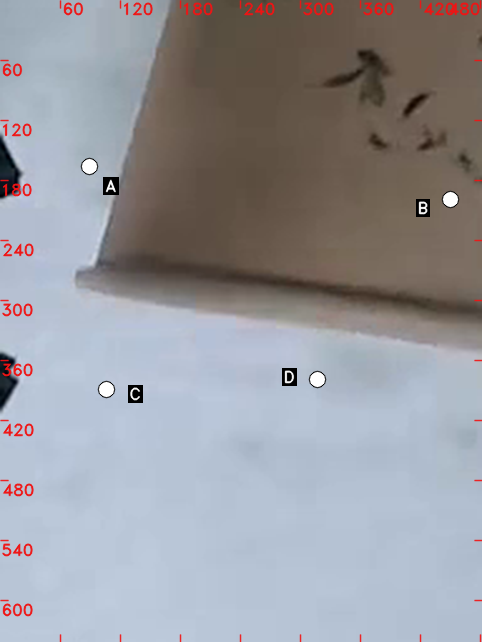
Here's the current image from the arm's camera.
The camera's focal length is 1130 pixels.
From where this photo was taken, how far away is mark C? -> 213 millimetres
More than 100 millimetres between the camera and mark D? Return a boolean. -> true
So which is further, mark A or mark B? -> mark A
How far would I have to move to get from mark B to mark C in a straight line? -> 107 millimetres
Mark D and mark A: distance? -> 59 millimetres
